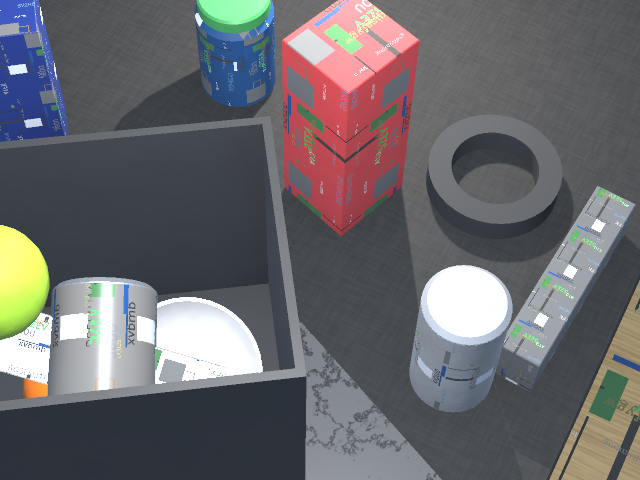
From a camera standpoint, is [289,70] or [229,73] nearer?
[289,70]

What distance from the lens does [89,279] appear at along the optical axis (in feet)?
2.84

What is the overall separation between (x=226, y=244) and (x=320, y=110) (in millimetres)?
129

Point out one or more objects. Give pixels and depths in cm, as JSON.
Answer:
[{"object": "box", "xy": [563, 288], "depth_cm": 100.4}]

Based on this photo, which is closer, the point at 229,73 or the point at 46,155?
the point at 46,155

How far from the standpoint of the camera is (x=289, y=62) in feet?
3.14

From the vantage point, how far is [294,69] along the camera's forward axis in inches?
37.74

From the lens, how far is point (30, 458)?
0.81 m

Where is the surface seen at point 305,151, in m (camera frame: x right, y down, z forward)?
(-0.012, -0.072, 1.032)

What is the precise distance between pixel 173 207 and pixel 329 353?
0.18 m

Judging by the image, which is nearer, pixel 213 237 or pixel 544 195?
pixel 213 237

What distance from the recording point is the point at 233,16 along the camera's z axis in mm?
1060

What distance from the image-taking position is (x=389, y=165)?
105.9 cm

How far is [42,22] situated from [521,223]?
0.43m

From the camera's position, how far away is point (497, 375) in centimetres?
101.4

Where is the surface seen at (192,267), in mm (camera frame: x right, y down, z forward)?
(-102, 22, 1015)

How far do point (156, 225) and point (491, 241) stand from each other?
0.978 feet

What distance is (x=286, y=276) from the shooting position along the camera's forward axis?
0.80 meters
